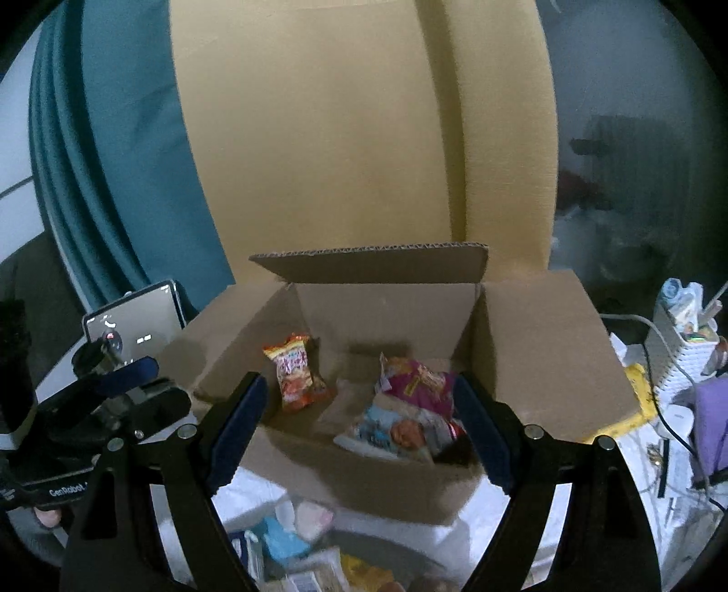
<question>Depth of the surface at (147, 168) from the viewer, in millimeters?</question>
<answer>The depth is 319 millimeters.</answer>
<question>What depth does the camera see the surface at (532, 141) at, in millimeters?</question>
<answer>187 millimeters, roughly.</answer>
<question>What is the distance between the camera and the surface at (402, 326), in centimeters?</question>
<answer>Roughly 38.7 centimeters.</answer>
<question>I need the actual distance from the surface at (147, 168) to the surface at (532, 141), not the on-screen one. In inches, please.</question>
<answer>About 20.4 inches.</answer>
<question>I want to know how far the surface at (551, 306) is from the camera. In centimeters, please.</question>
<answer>About 23.0 centimeters from the camera.</answer>
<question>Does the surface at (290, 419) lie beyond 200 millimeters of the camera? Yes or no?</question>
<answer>yes</answer>
